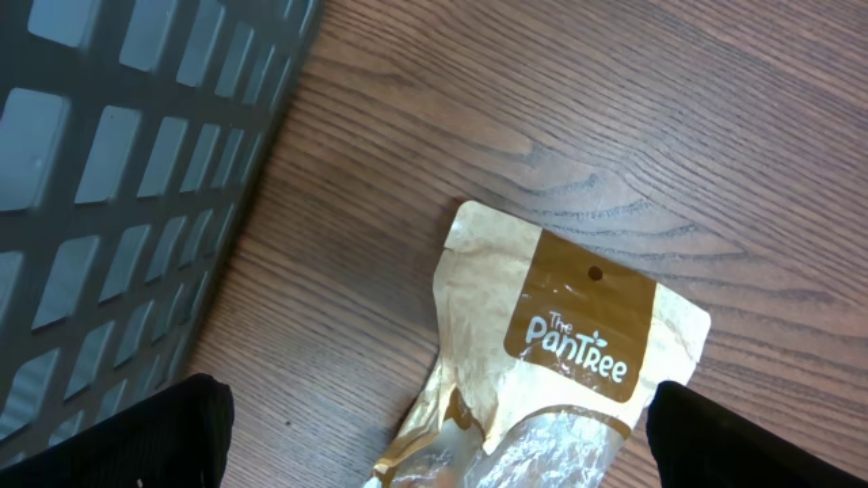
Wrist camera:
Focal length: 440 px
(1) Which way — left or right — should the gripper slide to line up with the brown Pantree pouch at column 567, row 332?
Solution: Right.
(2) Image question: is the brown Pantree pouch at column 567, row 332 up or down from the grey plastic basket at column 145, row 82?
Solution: Down.
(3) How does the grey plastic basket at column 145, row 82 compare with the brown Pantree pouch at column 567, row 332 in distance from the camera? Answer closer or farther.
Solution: Closer.
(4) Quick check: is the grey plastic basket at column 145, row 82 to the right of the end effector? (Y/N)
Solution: N.
